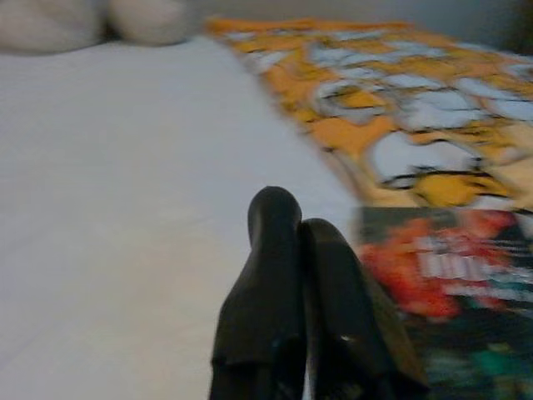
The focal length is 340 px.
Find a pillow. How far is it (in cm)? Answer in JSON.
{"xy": [156, 22], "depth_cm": 86.1}
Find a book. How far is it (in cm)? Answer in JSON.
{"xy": [454, 268], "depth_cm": 26.4}
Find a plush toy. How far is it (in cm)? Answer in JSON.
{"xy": [34, 25], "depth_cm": 80.9}
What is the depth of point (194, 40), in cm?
92.1
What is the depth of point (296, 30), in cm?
99.4
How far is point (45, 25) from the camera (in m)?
0.81
